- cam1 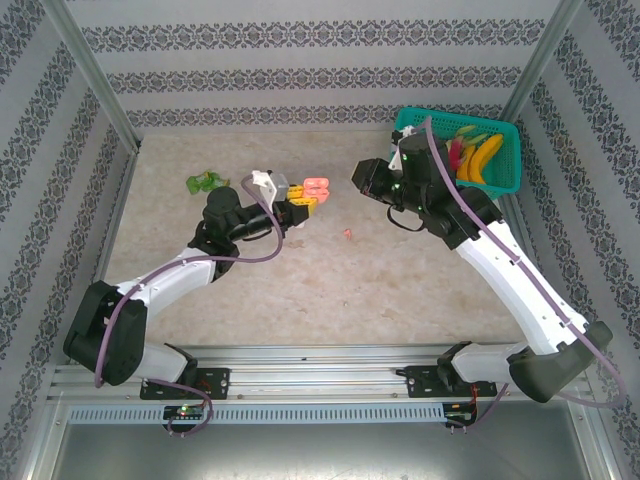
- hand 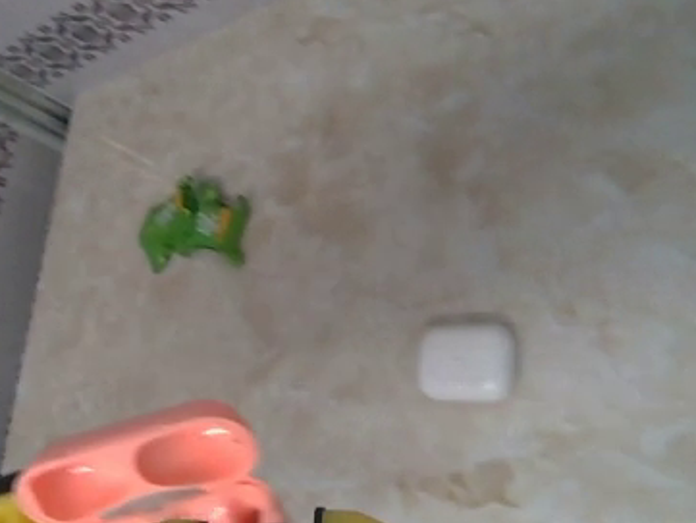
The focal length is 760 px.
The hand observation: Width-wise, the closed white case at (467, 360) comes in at 5.6 centimetres.
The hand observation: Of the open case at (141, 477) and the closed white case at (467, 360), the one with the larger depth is the closed white case.
